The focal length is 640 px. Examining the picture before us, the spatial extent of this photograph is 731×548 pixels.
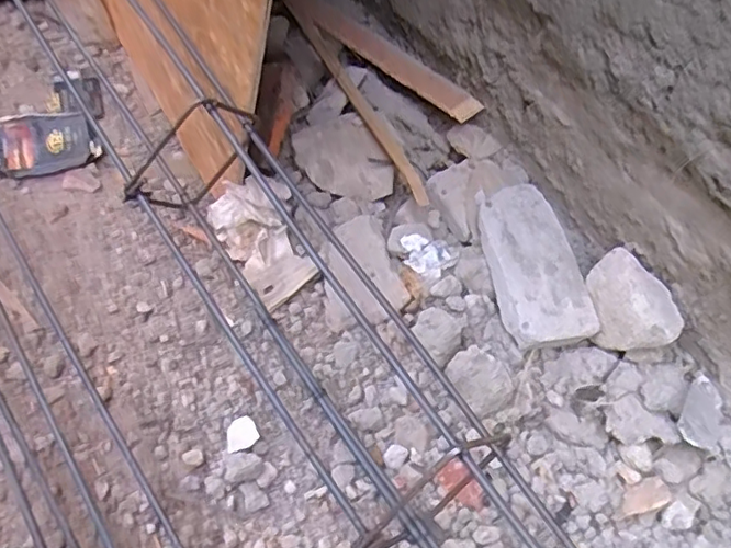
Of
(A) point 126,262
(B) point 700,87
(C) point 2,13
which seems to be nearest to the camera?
(B) point 700,87

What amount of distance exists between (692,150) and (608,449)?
0.826 feet

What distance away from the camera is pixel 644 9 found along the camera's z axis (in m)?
0.417

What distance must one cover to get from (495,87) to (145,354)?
40.7cm

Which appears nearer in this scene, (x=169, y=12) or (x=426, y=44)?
(x=169, y=12)

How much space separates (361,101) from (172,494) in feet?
1.325

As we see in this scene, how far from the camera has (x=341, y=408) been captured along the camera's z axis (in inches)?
22.22

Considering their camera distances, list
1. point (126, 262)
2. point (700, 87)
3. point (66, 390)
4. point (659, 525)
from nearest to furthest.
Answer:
point (700, 87)
point (659, 525)
point (66, 390)
point (126, 262)

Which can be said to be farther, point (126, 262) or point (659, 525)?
point (126, 262)

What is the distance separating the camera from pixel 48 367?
1.870ft

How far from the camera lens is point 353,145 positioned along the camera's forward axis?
638 millimetres

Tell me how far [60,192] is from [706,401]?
640 millimetres

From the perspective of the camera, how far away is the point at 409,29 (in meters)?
0.672

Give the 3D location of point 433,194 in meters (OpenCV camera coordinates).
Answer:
(0.066, -0.078, 0.627)

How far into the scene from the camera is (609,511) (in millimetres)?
516

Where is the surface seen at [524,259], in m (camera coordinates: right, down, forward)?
(0.140, -0.013, 0.566)

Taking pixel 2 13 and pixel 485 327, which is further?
pixel 2 13

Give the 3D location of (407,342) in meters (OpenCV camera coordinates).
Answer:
(0.038, 0.062, 0.583)

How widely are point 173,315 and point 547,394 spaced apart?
349mm

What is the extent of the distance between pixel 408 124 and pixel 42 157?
1.259ft

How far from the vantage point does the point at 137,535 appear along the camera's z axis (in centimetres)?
50.9

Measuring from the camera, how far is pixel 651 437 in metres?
0.525

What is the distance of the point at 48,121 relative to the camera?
0.683 metres
